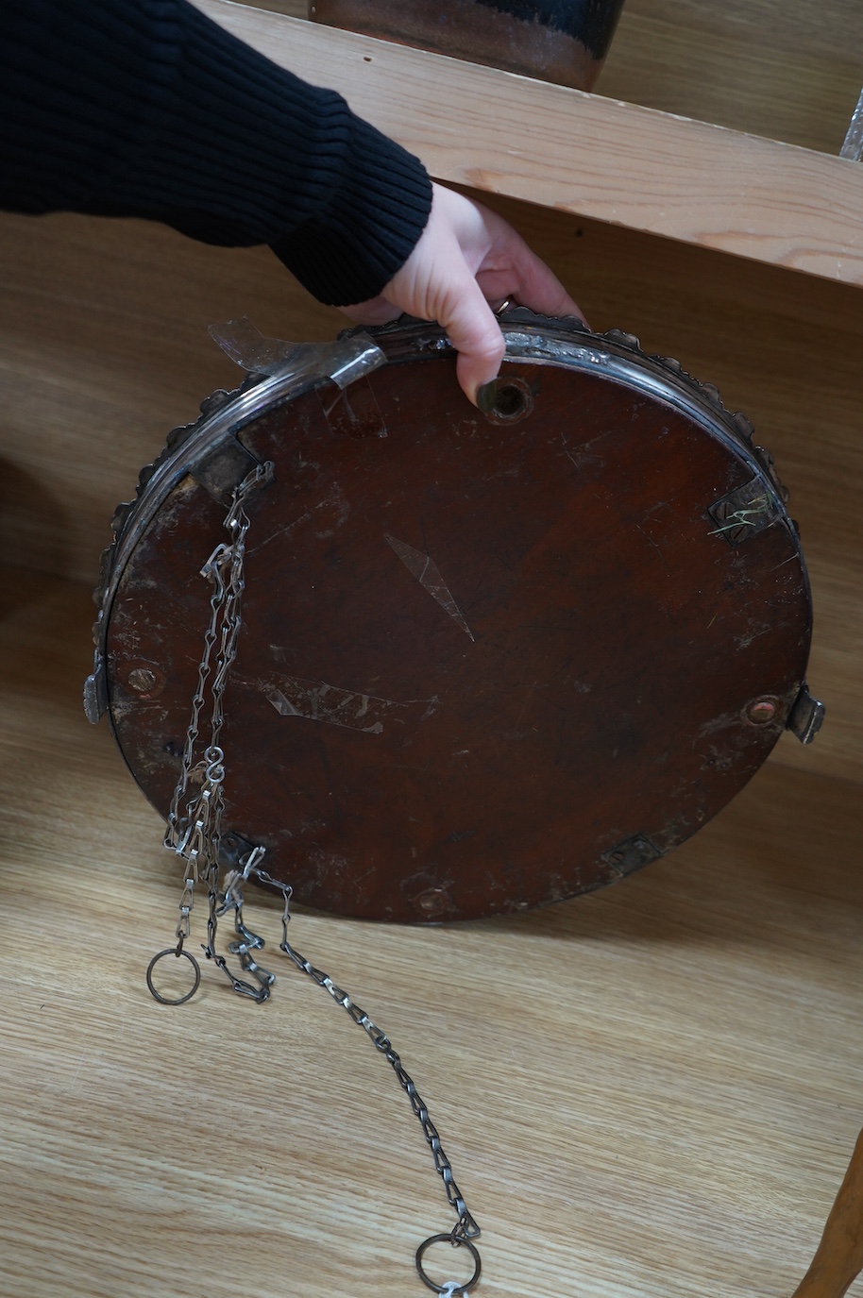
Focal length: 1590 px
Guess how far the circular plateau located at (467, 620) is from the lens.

about 28.6in

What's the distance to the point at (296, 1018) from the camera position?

about 29.3in

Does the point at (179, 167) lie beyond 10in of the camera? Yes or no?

yes

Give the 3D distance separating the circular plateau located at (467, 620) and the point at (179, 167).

about 9.3in

